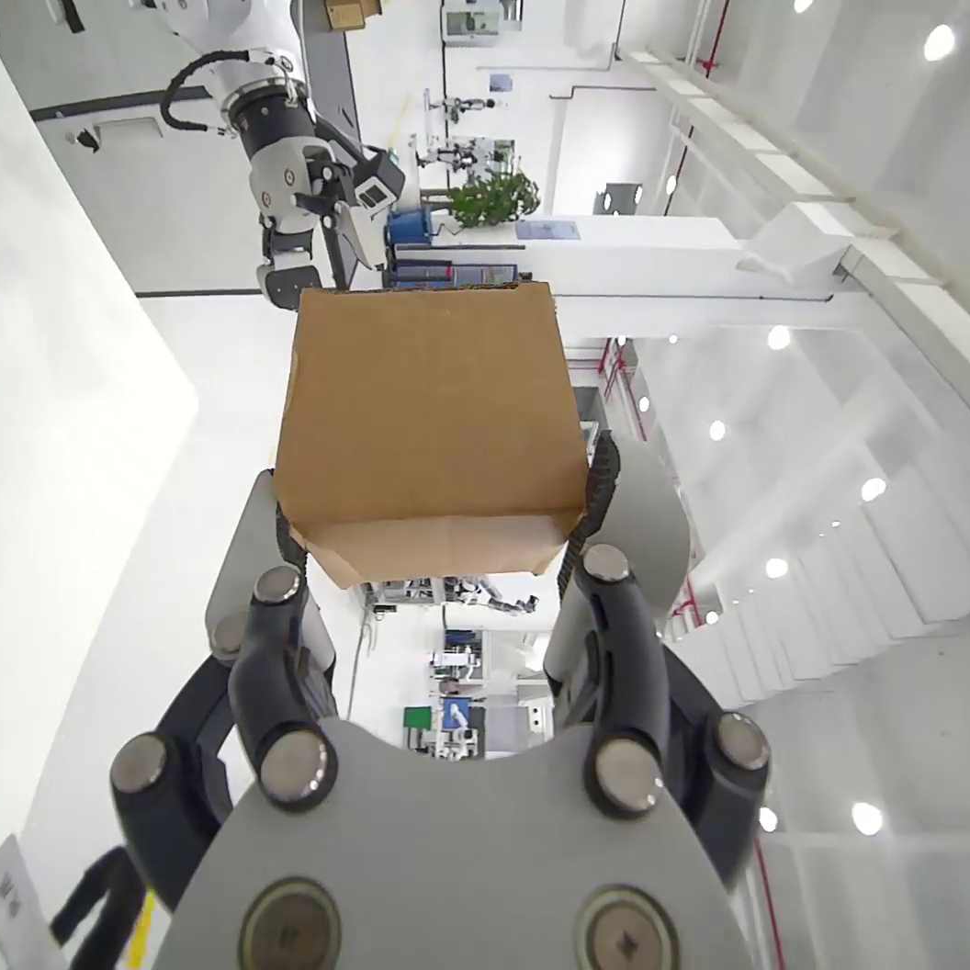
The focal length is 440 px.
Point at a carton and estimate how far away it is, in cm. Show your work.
Position in the image: (428, 415)
Endpoints: (279, 440), (582, 430)
Size in the image = √((582 − 279)² + (440 − 430)²) = 303 px
Physical size ≈ 7.6 cm
Distance from the camera = focal length × physical size ÷ size in the image = 440 × 7.6 ÷ 303 = 11.0 cm
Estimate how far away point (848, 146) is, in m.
3.51
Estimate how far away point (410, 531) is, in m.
0.11
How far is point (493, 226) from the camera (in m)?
4.94
